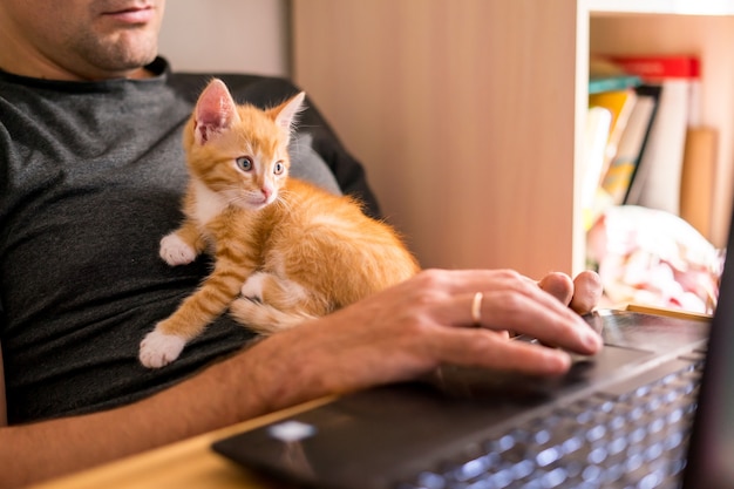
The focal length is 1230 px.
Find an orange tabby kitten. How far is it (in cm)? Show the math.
Pixel: (266, 230)
Endpoints: (198, 101), (311, 317)
Size in the image = √((311 − 198)² + (317 − 101)²) = 244 px
Physical size ≈ 17.8 cm
Distance from the camera = focal length × physical size ÷ size in the image = 1230 × 17.8 ÷ 244 = 89.7 cm
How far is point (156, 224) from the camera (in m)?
0.95
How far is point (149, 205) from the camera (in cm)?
95.2
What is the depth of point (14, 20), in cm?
103.9
